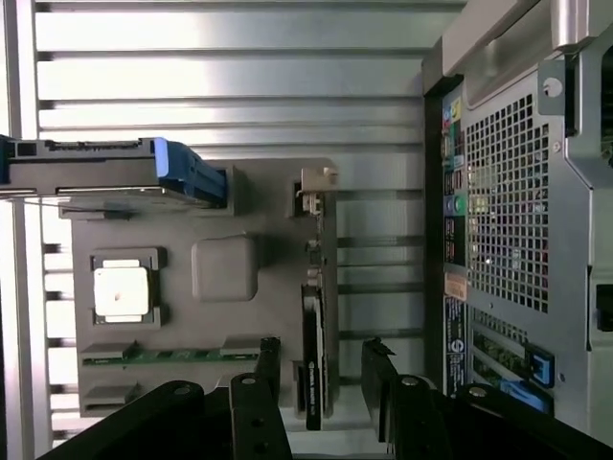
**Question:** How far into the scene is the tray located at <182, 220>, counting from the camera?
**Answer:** 30.9 cm

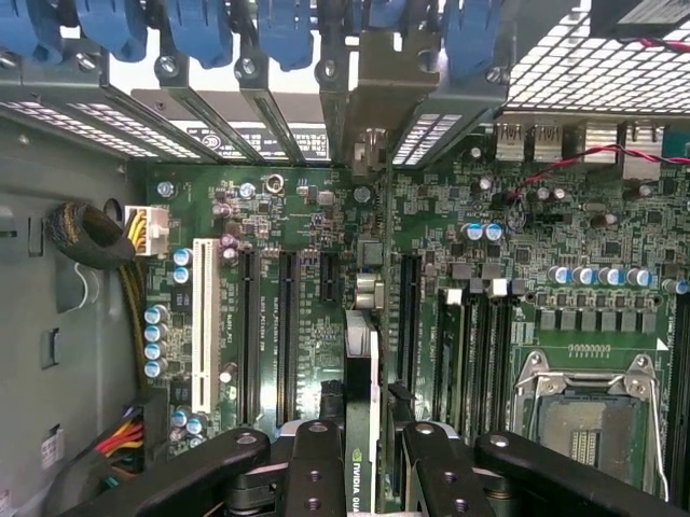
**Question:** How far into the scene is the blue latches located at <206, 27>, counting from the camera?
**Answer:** 9.3 cm

